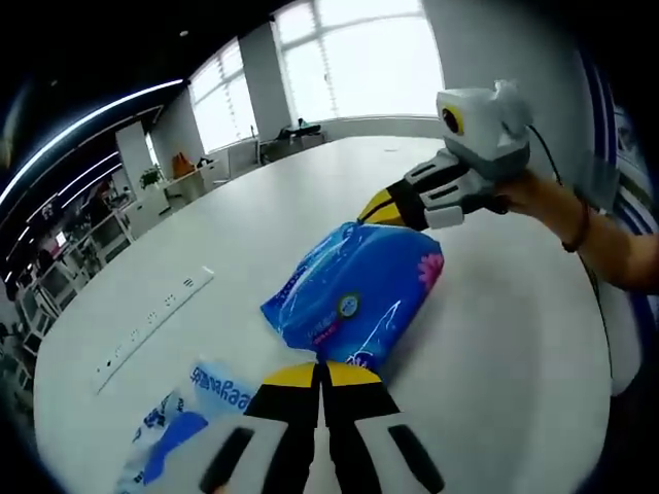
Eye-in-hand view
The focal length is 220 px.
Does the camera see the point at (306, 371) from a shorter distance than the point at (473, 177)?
Yes.
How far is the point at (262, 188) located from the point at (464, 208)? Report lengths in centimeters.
Approximately 64.1 centimetres.
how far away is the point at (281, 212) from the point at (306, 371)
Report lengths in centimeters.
Approximately 40.1 centimetres.
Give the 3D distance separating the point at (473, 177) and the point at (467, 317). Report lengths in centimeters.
Approximately 12.9 centimetres.
